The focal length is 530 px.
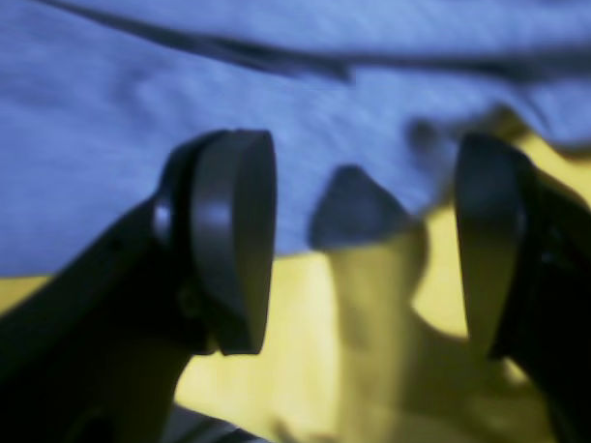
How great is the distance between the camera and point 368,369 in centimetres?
15.1

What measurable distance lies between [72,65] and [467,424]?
0.168 meters

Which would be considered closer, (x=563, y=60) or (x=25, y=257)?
(x=563, y=60)

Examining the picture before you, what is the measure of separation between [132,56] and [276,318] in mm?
95

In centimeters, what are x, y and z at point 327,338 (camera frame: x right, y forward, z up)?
(1.0, 15.6, -3.4)

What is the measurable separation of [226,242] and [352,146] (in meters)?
0.072

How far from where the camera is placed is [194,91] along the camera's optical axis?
0.547ft

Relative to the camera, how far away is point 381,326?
0.487 ft

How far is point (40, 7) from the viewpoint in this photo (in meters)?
0.189

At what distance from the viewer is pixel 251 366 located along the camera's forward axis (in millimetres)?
168

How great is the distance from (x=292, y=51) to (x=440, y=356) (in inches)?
3.72

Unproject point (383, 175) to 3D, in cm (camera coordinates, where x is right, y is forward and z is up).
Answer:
(2.4, 14.4, 1.3)

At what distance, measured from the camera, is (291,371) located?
162 mm

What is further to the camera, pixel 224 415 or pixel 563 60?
pixel 224 415

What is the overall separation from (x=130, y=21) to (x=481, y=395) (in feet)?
0.499

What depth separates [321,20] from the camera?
0.473ft

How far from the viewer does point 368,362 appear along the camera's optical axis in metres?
0.151

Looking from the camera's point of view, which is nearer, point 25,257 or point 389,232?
point 389,232

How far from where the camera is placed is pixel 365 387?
0.500ft

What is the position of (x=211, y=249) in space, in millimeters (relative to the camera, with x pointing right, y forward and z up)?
(-13, 84, -4)

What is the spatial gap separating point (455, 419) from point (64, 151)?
152 millimetres
